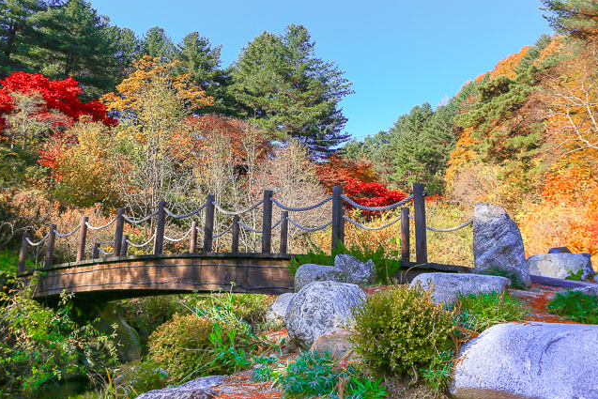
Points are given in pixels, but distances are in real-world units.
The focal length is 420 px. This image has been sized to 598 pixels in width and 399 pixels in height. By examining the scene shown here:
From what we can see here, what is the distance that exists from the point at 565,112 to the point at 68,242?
17673mm

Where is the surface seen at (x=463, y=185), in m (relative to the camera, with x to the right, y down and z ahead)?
(7.60, -0.68, 19.42)

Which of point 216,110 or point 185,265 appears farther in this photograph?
point 216,110

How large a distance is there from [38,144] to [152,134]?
256 inches

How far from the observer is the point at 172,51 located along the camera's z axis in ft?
89.9

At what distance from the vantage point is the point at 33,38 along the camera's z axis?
23.1 meters

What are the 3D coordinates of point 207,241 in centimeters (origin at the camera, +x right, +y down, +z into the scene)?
(-170, 77, 790)

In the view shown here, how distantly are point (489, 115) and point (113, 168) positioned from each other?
17.9 meters

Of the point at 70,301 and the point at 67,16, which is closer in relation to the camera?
the point at 70,301

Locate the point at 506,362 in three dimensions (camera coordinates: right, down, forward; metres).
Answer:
(1.26, 0.99, 2.61)

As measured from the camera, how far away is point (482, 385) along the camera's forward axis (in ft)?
8.54

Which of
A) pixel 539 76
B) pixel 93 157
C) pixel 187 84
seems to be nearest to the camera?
pixel 93 157

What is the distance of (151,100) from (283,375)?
17.0 metres

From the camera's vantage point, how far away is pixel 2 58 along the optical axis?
2213cm

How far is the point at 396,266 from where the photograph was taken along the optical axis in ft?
18.4

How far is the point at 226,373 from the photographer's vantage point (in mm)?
4398

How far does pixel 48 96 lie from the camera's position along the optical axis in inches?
743

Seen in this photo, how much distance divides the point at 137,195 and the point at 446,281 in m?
13.5

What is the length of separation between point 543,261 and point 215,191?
34.5ft

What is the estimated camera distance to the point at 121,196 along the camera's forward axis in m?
16.0

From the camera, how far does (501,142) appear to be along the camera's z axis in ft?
66.4

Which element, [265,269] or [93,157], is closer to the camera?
[265,269]

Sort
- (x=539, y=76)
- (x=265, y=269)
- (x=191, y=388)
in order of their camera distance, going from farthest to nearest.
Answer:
(x=539, y=76) → (x=265, y=269) → (x=191, y=388)
